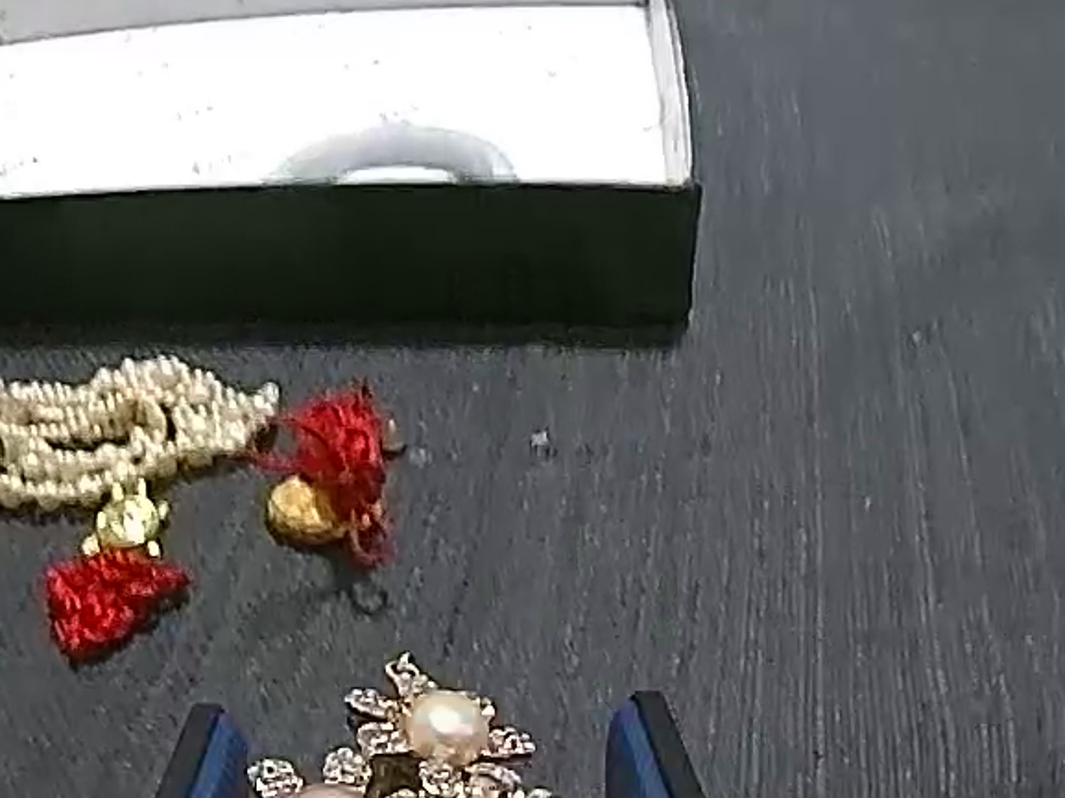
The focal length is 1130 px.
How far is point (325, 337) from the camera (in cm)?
25.3
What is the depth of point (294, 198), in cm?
23.5
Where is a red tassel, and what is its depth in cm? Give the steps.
Location: (100, 597)
Edge pixels: (48, 620), (182, 570)
Size in pixels = sqrt((182 - 48)**2 + (620 - 570)**2) = 143 px
Physical size ~ 2.6 cm
Distance from the camera = focal length * physical size / size in pixels = 1130 * 2.6 / 143 = 20.5 cm
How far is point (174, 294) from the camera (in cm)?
25.7
